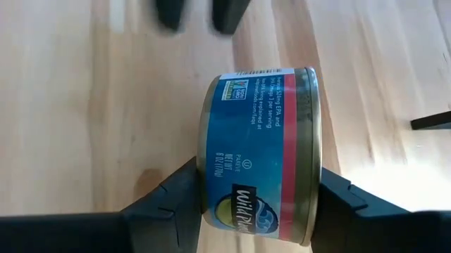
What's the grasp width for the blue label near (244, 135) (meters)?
0.028
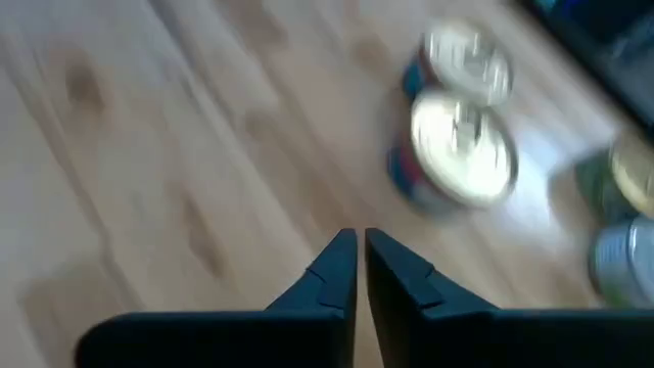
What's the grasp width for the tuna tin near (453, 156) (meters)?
0.085
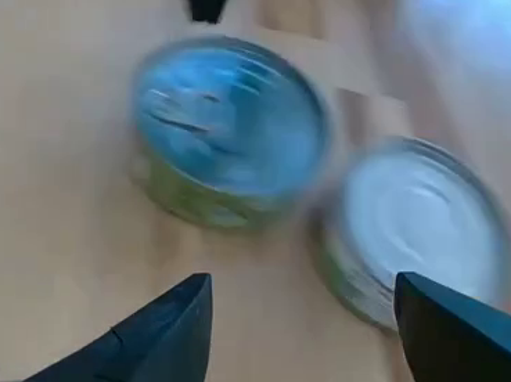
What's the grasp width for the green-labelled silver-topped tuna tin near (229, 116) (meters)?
0.082
